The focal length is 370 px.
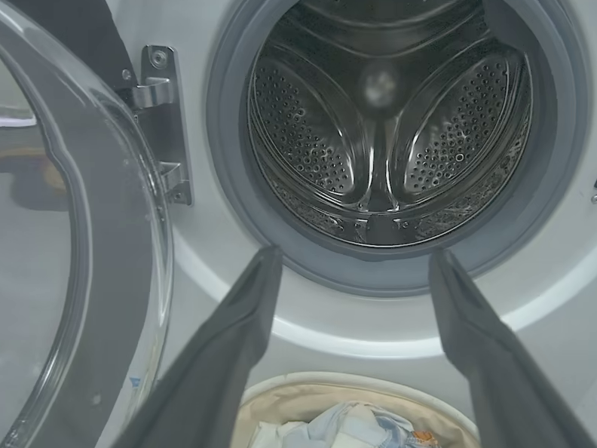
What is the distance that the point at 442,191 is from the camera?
67.0 cm

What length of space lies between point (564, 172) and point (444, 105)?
1.137ft

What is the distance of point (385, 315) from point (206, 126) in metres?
0.276

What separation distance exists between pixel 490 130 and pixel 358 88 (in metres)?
0.240

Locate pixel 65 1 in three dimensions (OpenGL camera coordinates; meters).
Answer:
(-0.127, 0.122, -0.219)

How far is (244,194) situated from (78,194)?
15.0 centimetres

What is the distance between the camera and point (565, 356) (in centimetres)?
38.7

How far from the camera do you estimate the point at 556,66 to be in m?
0.258

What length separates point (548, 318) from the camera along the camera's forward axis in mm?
362

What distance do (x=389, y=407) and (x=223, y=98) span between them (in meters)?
0.373

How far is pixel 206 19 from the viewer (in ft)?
0.963

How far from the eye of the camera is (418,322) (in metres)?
0.422

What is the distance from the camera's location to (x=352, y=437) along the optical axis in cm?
37.6

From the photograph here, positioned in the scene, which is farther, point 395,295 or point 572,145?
point 395,295

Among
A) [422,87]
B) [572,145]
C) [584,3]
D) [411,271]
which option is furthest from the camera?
[422,87]

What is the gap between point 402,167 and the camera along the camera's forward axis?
678 mm

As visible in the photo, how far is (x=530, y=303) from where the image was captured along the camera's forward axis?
1.223 feet

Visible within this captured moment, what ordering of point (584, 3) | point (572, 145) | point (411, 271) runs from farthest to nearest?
point (411, 271) → point (572, 145) → point (584, 3)

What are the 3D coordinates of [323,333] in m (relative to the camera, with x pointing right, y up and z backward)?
(0.030, -0.130, -0.447)

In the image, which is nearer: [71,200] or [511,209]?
[71,200]

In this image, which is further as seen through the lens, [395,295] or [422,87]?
[422,87]

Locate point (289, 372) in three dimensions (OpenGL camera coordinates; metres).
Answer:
(-0.010, -0.177, -0.457)

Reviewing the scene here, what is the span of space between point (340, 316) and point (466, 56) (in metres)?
0.457
